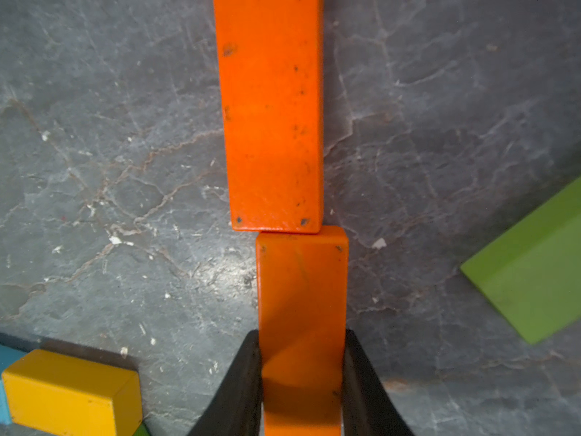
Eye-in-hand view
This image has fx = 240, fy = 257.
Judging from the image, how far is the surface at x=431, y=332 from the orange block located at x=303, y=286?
5.4 cm

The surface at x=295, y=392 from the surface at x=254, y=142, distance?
8.0 cm

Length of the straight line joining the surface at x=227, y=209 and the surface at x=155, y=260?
4.2 cm

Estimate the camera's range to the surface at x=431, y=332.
9.0 cm

